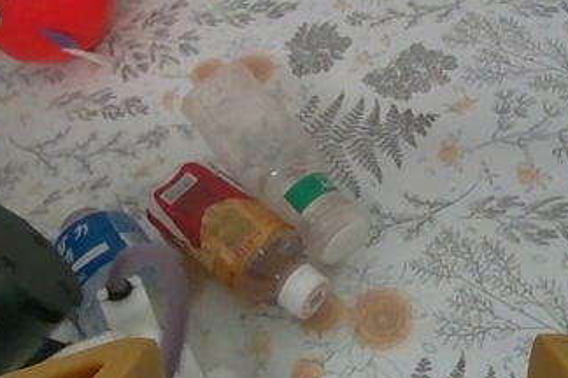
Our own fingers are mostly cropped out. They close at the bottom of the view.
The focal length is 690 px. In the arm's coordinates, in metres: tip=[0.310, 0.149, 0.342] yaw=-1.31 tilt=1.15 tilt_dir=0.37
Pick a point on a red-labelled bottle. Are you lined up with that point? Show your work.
Red-labelled bottle: at (225, 237)
Spot straight below the gripper: below the picture
Gap right in the picture ≈ -0.140 m
Gap up in the picture ≈ 0.184 m
Picture right, in the arm's axes = (cos(yaw), sin(yaw)) = (cos(-1.31), sin(-1.31)) = (0.258, -0.966)
Picture up, in the arm's axes = (-sin(yaw), cos(yaw)) = (0.966, 0.258)
Move = gap right * picture right + gap up * picture up = -0.140 * (0.258, -0.966) + 0.184 * (0.966, 0.258) = (0.142, 0.183) m
Target = tip + move = (0.310, 0.149) + (0.142, 0.183) = (0.452, 0.332) m
Length of the move = sqrt(0.142^2 + 0.183^2) = 0.232 m
Lined up (within 0.02 m)? 0.232 >= 0.02, so no
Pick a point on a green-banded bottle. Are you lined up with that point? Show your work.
Green-banded bottle: at (270, 149)
Spot straight below the gripper: below the picture
Gap right in the picture ≈ -0.117 m
Gap up in the picture ≈ 0.255 m
Picture right, in the arm's axes = (cos(yaw), sin(yaw)) = (cos(-1.31), sin(-1.31)) = (0.258, -0.966)
Picture up, in the arm's axes = (-sin(yaw), cos(yaw)) = (0.966, 0.258)
Move = gap right * picture right + gap up * picture up = -0.117 * (0.258, -0.966) + 0.255 * (0.966, 0.258) = (0.216, 0.179) m
Target = tip + move = (0.310, 0.149) + (0.216, 0.179) = (0.526, 0.328) m
Length of the move = sqrt(0.216^2 + 0.179^2) = 0.281 m
Lined up (within 0.02 m)? 0.281 >= 0.02, so no
